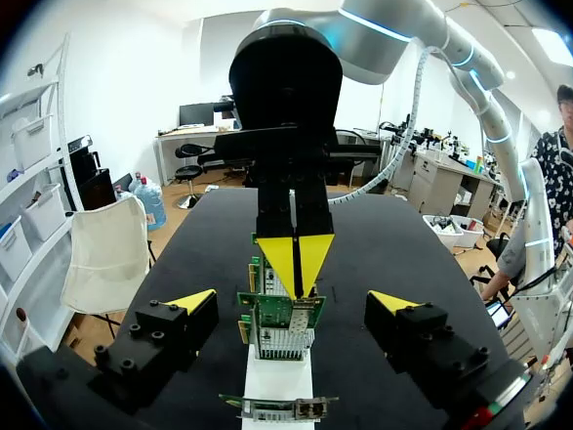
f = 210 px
Please tell me the depth of the point at (292,329) as seen from the camera. Answer in a sentence.
The point at (292,329) lies at roughly 0.15 meters from the camera.
Is it the point at (337,314) or the point at (367,77) that's closer to the camera? Answer in a sentence.
Between the point at (337,314) and the point at (367,77), the one more in the foreground is the point at (367,77).
How much more depth does the point at (228,185) have than the point at (424,168)? Answer in a sentence.
From the camera, the point at (228,185) is more distant than the point at (424,168) by 1.00 meters.
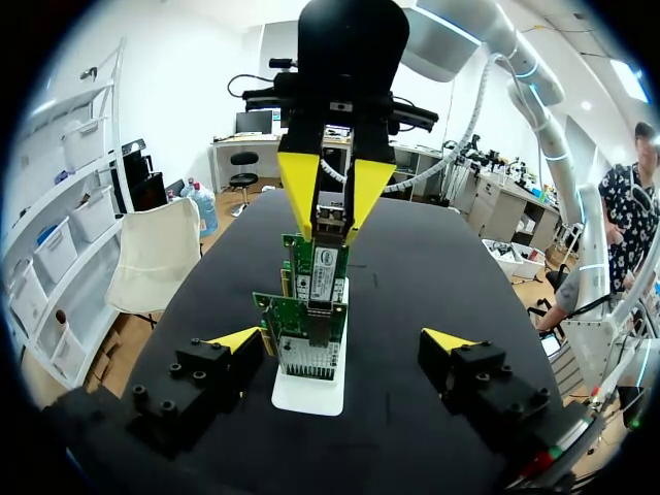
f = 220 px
Please tell me the depth of the point at (496,133) as seen from the camera. Answer in a sentence.
The point at (496,133) lies at roughly 2.19 meters from the camera.
Is it the point at (406,221) or the point at (359,411) that's closer to the camera? Answer in a sentence.
Between the point at (406,221) and the point at (359,411), the one more in the foreground is the point at (359,411).
How much more depth does the point at (456,273) have than the point at (519,330)? Answer in a sentence.
From the camera, the point at (456,273) is more distant than the point at (519,330) by 0.13 meters.
